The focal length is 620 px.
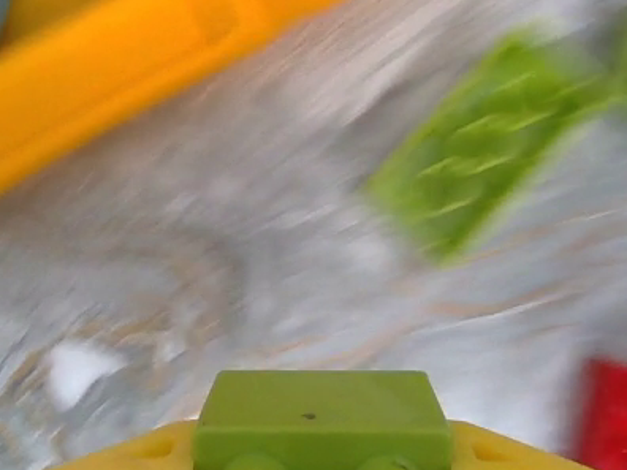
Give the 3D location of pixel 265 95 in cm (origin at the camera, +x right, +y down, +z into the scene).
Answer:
(-1.4, -4.2, 18.5)

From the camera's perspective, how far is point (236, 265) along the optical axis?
0.185 metres

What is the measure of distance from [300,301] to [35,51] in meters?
0.097

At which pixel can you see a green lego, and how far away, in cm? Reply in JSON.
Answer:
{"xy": [323, 439], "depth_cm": 7.4}

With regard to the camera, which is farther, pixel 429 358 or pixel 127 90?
pixel 429 358

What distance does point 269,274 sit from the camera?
0.607 feet

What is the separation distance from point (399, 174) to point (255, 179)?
1.76 inches

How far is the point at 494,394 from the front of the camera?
0.187 meters

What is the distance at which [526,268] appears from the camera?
0.616 feet

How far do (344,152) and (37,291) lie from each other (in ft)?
0.327

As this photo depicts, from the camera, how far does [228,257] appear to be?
18.4cm

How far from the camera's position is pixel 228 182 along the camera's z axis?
0.606ft

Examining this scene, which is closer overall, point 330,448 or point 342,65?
point 330,448

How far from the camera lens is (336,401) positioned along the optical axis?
0.083 metres

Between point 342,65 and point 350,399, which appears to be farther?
point 342,65

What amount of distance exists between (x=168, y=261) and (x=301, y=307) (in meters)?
0.042

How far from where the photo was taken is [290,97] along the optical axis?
0.185 m

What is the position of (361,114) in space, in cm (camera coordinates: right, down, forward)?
(1.4, -3.6, 18.6)
